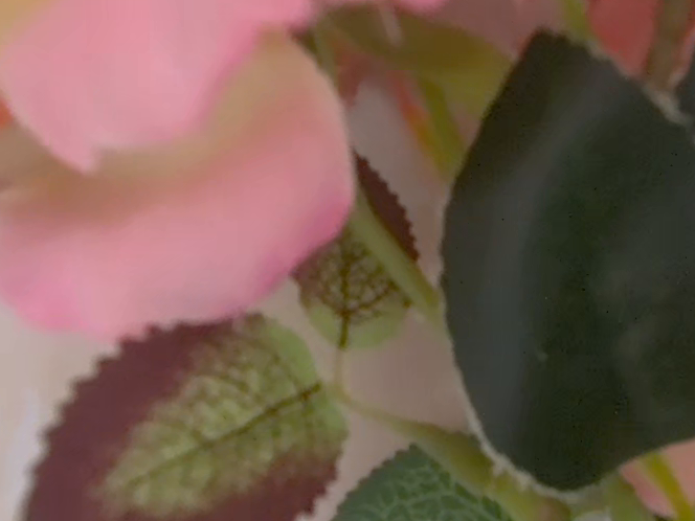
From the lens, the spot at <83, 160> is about 5.5 centimeters away.
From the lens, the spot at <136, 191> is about 5.4 centimeters away.
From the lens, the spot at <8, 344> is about 11.3 centimeters away.
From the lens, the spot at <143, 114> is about 5.2 centimeters away.
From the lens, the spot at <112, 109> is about 5.2 centimeters away.
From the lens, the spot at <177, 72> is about 5.1 centimeters away.
